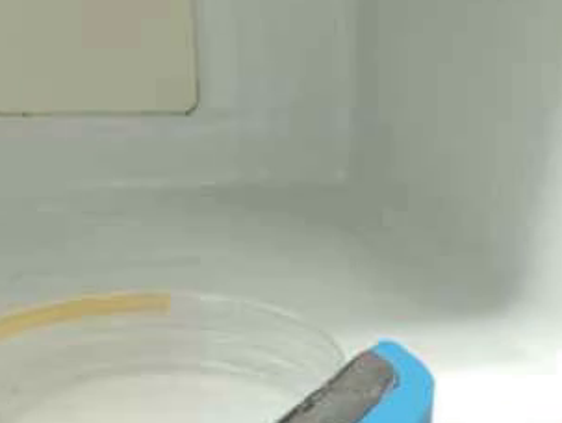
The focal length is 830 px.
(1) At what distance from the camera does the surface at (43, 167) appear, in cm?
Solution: around 43.5 centimeters
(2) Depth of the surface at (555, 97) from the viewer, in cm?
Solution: around 25.5 centimeters
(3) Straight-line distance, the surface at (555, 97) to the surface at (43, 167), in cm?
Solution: around 27.0 centimeters
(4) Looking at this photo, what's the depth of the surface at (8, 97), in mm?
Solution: around 424 millimeters
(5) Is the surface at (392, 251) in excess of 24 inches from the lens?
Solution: no
